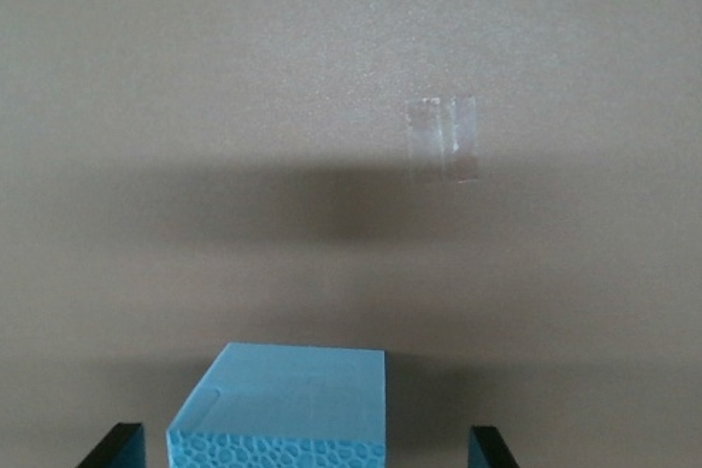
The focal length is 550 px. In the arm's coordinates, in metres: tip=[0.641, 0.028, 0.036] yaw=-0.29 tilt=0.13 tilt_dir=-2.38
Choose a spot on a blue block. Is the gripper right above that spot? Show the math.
Blue block: pixel (280, 451)
Where the gripper would land: (308, 436)
Error right in the picture ≈ -0.008 m
Error up in the picture ≈ -0.002 m
Picture right, in the arm's axes = (cos(yaw), sin(yaw)) = (cos(-0.29), sin(-0.29)) = (0.958, -0.286)
Picture up, in the arm's axes = (-sin(yaw), cos(yaw)) = (0.286, 0.958)
Move = error right * picture right + error up * picture up = -0.008 * (0.958, -0.286) + (-0.002) * (0.286, 0.958) = (-0.008, 0.000) m
Target = tip + move = (0.641, 0.028) + (-0.008, 0.000) = (0.633, 0.028) m
Distance to move = sqrt((-0.008)^2 + 0.000^2) = 0.008 m
Lined up (within 0.02 m)? 0.008 < 0.02, so yes
